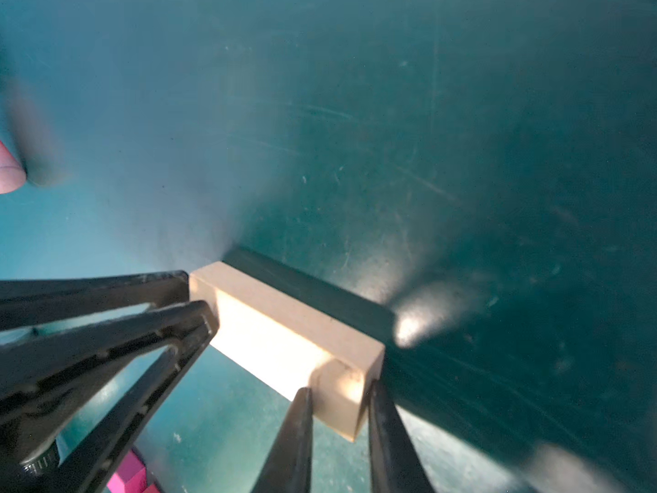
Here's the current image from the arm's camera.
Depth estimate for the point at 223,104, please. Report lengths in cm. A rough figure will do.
11 centimetres.

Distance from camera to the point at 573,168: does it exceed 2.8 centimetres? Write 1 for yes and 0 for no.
1

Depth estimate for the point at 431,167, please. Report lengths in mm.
75 millimetres.

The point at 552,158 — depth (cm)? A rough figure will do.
6 centimetres.

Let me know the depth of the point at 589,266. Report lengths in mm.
64 millimetres.

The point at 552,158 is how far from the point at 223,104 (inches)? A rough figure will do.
4 inches.

